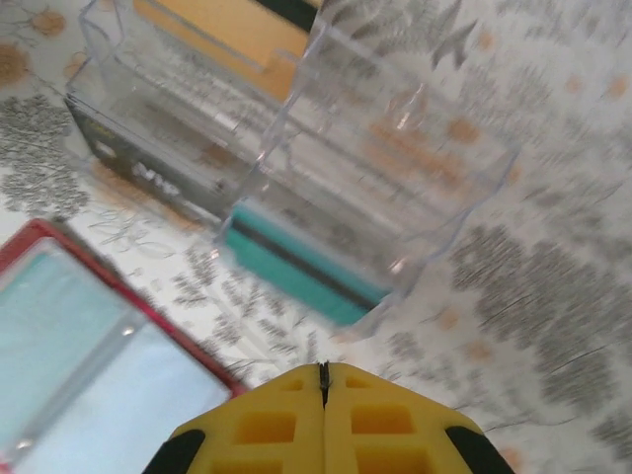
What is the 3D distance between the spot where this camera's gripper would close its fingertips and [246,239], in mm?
121

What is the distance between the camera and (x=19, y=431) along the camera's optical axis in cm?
19.1

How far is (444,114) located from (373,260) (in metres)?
0.12

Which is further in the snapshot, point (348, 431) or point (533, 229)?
point (533, 229)

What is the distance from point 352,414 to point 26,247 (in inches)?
8.63

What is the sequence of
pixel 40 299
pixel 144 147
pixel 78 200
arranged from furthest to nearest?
pixel 78 200 → pixel 40 299 → pixel 144 147

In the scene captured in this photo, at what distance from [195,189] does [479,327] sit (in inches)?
7.67

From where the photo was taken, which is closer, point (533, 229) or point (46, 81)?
point (46, 81)

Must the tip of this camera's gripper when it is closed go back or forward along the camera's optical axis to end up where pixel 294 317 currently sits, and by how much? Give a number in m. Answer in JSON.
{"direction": "forward", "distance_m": 0.140}

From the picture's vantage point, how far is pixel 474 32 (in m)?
0.30

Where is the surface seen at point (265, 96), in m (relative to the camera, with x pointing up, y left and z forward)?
(0.068, 0.026, 0.186)

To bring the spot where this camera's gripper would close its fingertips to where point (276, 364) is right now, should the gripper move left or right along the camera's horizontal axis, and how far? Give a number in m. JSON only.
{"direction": "left", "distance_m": 0.026}

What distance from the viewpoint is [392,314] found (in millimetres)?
243

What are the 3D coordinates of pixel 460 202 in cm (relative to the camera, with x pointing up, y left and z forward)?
(2.3, -9.8, 26.6)

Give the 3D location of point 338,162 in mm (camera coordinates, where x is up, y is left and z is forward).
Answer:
(49, -13, 257)

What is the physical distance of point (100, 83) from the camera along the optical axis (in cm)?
24.3

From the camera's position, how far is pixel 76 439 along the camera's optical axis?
194 millimetres

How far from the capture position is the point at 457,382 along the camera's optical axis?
241 mm

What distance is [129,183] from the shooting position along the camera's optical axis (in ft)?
0.76

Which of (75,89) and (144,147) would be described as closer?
(144,147)

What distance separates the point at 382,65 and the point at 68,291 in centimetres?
24.8

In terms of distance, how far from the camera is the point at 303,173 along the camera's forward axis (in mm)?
252

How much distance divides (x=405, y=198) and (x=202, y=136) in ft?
0.45

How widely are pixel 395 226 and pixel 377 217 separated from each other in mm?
13

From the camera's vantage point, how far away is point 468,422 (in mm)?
64

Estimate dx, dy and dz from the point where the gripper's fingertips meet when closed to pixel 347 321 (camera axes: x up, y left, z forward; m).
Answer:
(-0.012, -0.015, 0.125)

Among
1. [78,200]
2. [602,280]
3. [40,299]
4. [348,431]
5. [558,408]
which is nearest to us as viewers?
[348,431]
